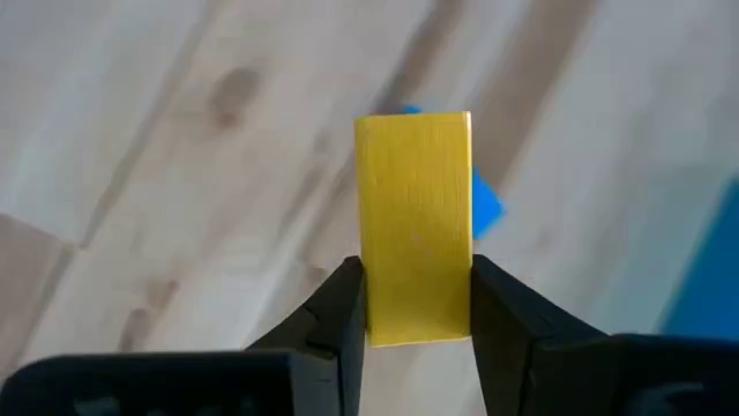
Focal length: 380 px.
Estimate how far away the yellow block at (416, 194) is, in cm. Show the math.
Physical size ≈ 5.8 cm
Endpoints: (412, 113), (425, 342)
Size in the image = √((425 − 412)² + (342 − 113)²) = 229 px
Depth = focal length × physical size ÷ size in the image = 380 × 5.8 ÷ 229 = 9.6 cm
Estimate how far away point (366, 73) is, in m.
0.200
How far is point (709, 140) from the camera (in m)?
0.248
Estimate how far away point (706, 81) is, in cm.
24.4
